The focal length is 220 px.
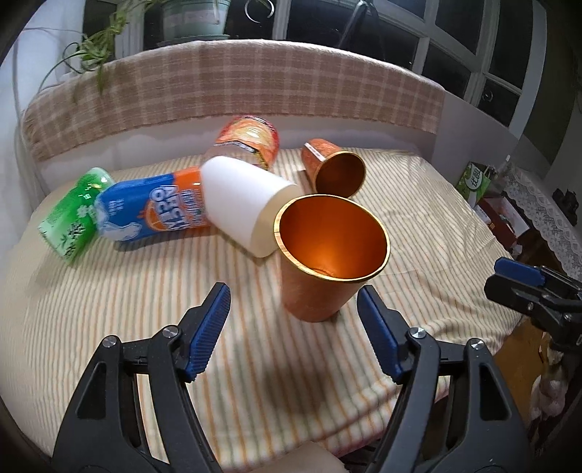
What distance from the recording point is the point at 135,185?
0.178m

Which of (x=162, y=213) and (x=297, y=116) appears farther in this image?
(x=297, y=116)

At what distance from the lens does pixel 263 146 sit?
24.0cm

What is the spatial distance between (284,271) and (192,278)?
0.342ft

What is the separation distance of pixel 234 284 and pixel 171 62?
327 millimetres

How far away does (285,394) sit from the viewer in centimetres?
13.1

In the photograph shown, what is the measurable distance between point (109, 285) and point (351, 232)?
0.763ft

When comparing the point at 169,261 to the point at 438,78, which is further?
the point at 438,78

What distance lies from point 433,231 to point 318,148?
0.197 meters

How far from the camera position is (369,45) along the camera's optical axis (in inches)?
13.38

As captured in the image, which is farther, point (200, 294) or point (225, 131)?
point (225, 131)

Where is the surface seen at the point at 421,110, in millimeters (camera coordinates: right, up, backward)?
(297, 274, -394)

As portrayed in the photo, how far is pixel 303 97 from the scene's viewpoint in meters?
0.332

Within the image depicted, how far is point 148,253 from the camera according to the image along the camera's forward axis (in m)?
0.199

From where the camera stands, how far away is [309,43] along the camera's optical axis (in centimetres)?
80.2

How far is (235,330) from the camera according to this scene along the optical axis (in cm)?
16.2

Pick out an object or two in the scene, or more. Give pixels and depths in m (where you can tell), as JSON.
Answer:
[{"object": "green packet", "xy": [72, 218]}, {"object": "Arctic Ocean can", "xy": [152, 207], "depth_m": 0.180}, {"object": "plaid-covered ledge", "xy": [232, 87], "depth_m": 0.291}, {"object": "copper-orange cup", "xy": [327, 254], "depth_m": 0.184}, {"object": "chips tube", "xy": [251, 140], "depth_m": 0.228}, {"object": "white cup", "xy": [243, 203], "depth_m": 0.175}]

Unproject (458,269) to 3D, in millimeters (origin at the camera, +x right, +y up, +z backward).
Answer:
(216, -50, -226)
